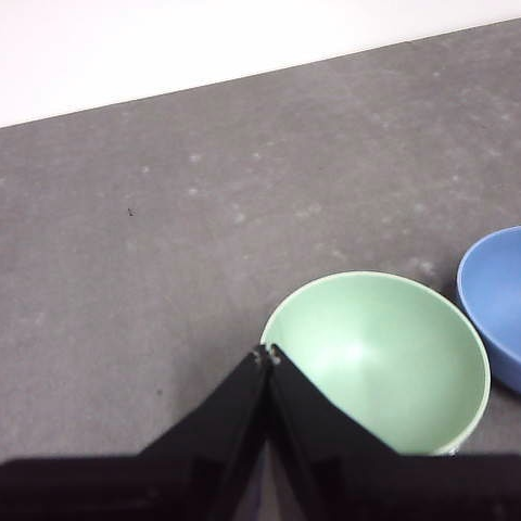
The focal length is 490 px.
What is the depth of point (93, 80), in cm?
74.3
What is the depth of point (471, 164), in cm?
59.3
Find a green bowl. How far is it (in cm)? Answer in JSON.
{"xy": [384, 346], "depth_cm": 39.9}
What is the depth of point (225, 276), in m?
0.492
